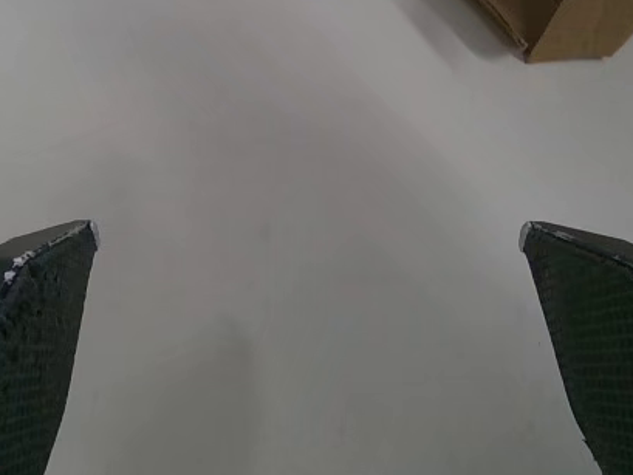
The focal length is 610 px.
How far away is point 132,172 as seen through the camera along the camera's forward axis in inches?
5.73

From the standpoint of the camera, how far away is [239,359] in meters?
0.137

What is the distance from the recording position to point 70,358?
0.086 meters

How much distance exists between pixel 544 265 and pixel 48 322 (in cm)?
7.5

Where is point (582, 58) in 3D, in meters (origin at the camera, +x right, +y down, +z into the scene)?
(0.094, -0.064, 0.224)

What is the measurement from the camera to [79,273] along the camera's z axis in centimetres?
9.1

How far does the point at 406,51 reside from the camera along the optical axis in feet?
0.648

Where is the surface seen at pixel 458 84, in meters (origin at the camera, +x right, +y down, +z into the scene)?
(0.045, -0.049, 0.199)

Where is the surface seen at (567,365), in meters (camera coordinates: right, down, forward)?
(0.036, 0.018, 0.095)

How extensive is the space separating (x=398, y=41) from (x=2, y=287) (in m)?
0.162

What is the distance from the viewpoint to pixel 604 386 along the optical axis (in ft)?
0.275

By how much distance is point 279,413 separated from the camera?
0.446 feet

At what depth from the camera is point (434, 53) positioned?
0.202 m

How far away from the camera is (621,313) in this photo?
7.9 centimetres

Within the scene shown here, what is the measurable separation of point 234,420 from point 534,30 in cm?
15.4
